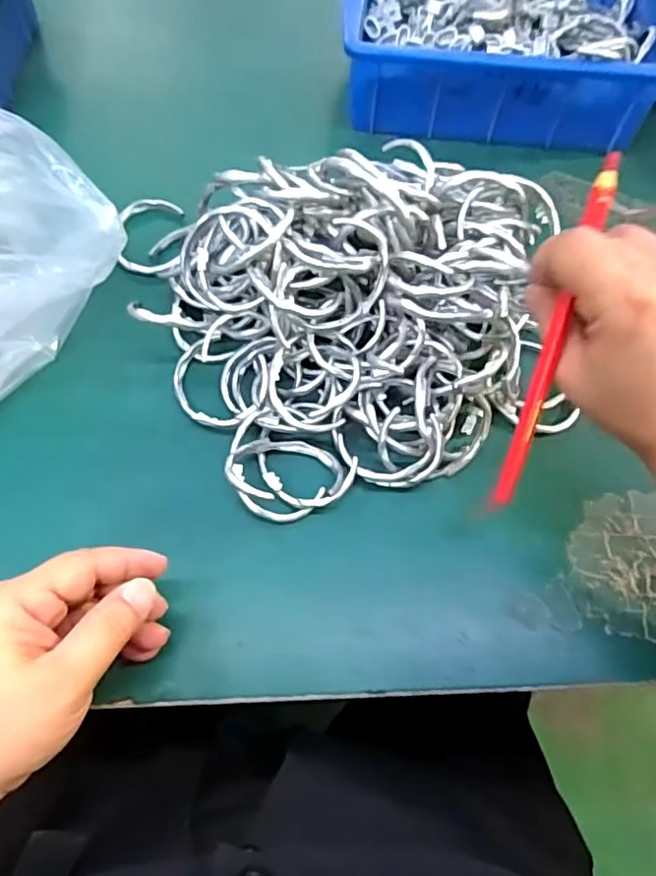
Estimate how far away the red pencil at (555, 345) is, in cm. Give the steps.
Edge pixels: (617, 151), (498, 507)
Actual size across the view ≈ 17.8 cm
Size in the image = √((617 - 498)² + (507 - 151)²) = 375 px
Focal length ≈ 600 px
Distance = focal length · actual size / size in the image = 600 · 17.8 / 375 = 28.5 cm
